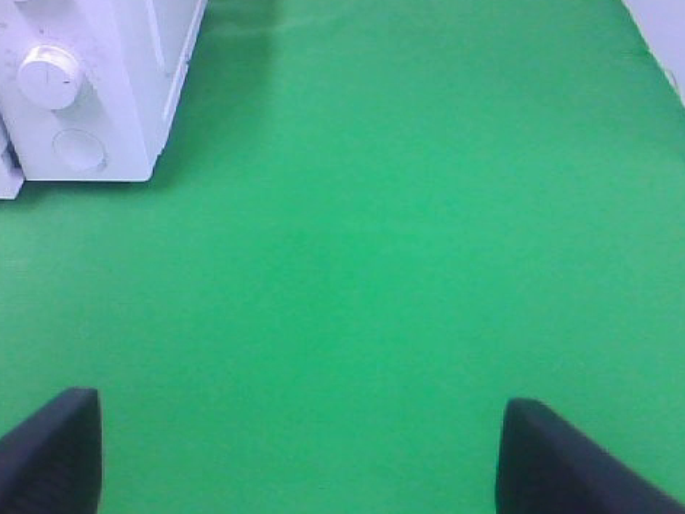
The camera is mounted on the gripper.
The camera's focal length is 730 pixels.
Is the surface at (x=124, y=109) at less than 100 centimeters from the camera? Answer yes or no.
yes
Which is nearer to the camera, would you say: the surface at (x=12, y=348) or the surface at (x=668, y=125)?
the surface at (x=12, y=348)
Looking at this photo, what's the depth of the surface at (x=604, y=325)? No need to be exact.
45 centimeters
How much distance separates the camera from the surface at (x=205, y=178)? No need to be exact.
54 centimeters
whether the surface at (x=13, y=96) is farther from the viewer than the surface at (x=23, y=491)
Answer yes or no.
yes
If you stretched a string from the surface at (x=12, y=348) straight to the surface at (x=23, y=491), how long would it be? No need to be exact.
39 centimeters
